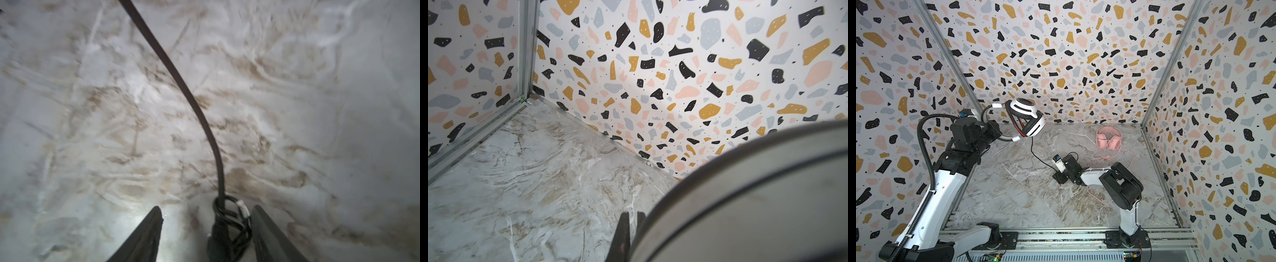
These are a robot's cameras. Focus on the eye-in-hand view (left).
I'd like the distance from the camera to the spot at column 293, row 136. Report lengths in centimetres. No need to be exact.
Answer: 12 cm
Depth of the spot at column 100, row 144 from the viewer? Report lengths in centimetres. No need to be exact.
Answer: 15 cm
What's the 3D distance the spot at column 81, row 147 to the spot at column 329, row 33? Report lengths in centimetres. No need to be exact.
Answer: 28 cm
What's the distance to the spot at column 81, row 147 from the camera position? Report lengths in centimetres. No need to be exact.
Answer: 15 cm
